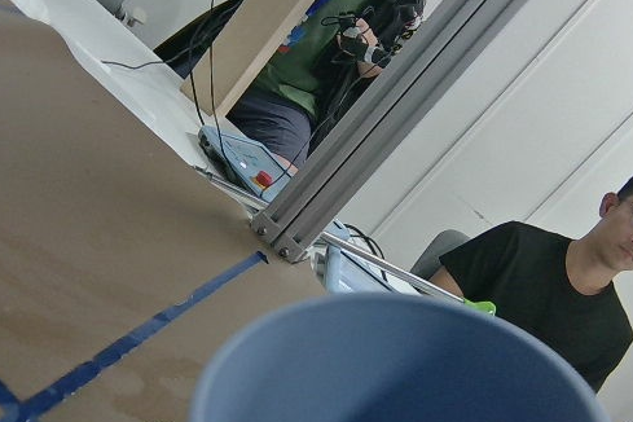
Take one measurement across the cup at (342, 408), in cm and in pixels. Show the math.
True span ≈ 8.4 cm
Edge pixels: (192, 408), (601, 408)
Span in pixels = 601 − 192 = 409 px
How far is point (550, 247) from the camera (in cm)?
151.3
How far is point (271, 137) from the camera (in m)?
1.471
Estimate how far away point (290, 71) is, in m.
1.565
